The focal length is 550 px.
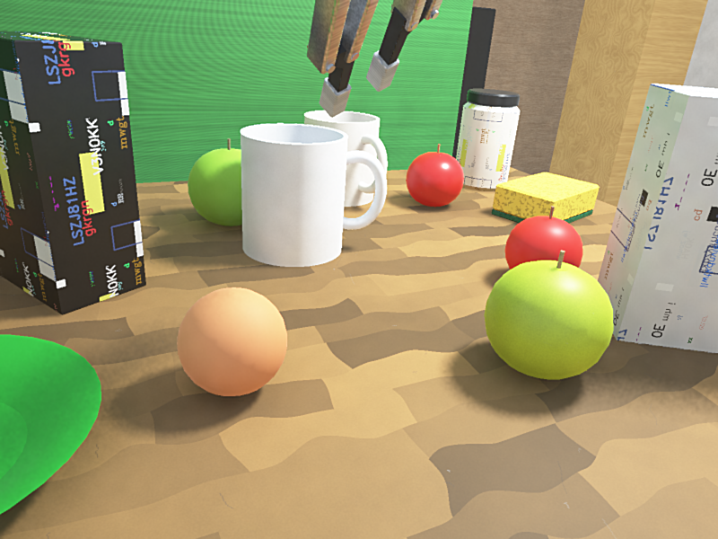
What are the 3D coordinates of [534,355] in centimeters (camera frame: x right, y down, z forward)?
(9.6, 4.7, 30.1)

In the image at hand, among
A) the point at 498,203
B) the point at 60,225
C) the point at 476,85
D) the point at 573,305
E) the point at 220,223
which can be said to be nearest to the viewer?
the point at 573,305

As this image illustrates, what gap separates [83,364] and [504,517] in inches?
8.37

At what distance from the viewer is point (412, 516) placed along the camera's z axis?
0.23 meters

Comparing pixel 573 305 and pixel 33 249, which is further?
pixel 33 249

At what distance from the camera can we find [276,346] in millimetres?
278

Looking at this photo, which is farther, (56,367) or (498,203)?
(498,203)

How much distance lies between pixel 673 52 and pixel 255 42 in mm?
1528

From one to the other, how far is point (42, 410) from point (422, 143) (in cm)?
80.5

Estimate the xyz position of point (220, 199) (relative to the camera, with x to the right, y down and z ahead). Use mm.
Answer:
(-124, -62, 491)

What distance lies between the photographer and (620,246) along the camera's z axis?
39.0cm

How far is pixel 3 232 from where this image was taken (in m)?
0.38

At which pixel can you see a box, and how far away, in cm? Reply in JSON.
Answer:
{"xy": [66, 171], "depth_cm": 33.3}

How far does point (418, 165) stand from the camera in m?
0.61

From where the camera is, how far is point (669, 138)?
1.086 feet

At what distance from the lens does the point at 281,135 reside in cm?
49.0

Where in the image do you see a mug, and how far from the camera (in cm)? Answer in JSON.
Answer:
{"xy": [299, 193], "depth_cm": 42.9}

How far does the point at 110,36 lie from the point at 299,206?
0.46 meters

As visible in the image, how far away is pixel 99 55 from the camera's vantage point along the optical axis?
0.33 meters

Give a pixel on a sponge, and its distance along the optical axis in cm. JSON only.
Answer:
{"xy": [544, 196], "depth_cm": 57.4}

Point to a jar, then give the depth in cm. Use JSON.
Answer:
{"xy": [487, 137], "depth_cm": 67.8}
